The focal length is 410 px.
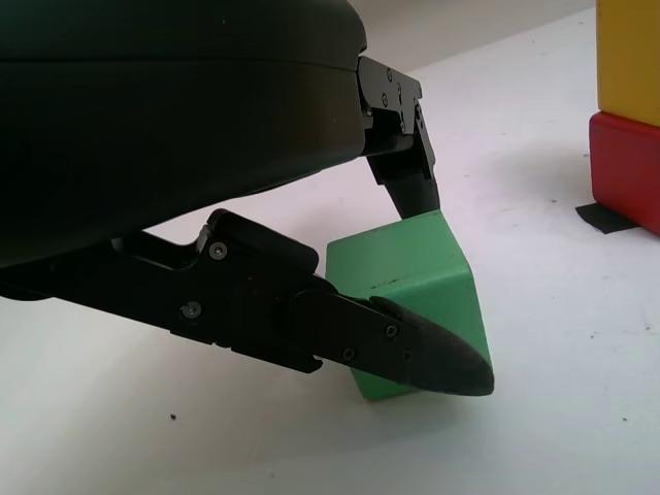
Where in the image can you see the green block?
[407,284]

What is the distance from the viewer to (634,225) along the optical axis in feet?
0.605

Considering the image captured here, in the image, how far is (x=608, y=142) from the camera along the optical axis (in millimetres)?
179

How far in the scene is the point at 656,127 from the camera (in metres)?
0.158

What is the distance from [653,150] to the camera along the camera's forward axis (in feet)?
0.523

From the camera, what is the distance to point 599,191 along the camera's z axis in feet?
0.648
